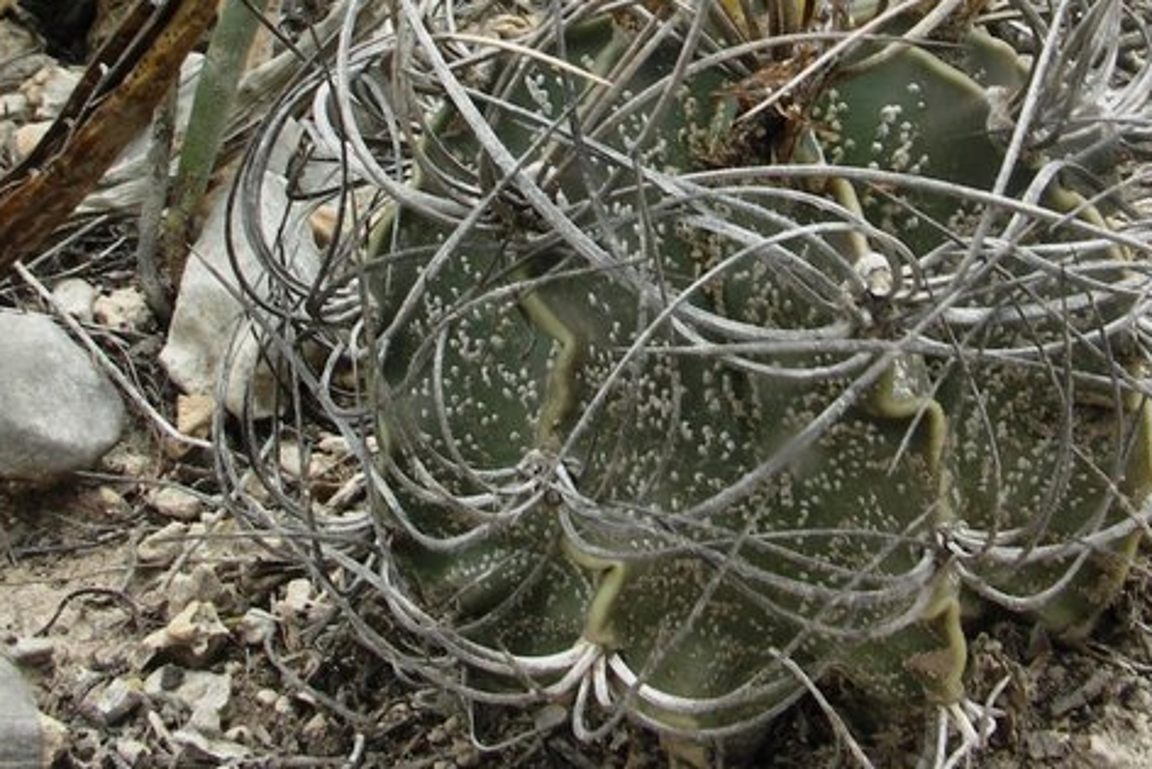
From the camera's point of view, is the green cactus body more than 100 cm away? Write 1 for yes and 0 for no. 0
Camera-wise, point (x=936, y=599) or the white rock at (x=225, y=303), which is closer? point (x=936, y=599)
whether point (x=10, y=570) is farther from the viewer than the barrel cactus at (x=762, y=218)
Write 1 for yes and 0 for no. 1
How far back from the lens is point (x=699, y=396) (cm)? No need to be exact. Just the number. 40
